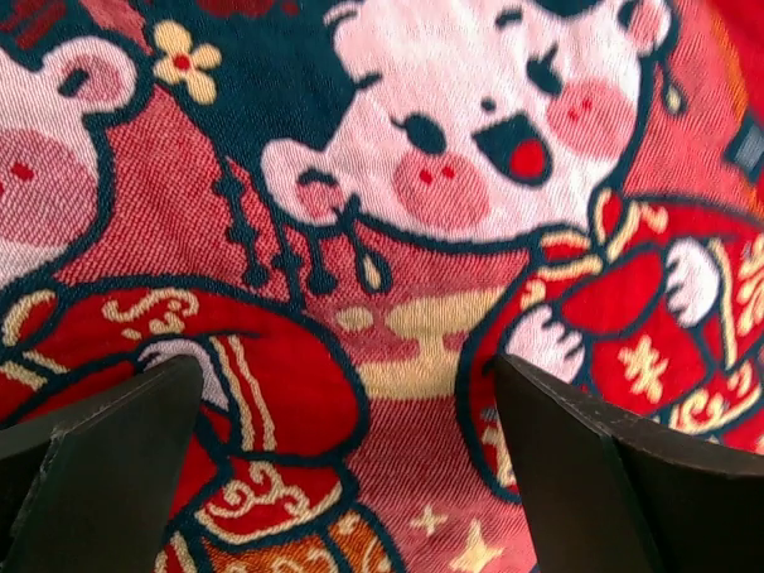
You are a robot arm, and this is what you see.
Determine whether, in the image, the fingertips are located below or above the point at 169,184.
below
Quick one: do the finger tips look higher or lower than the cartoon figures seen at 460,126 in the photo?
lower
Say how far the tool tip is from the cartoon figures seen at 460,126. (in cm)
7.8cm
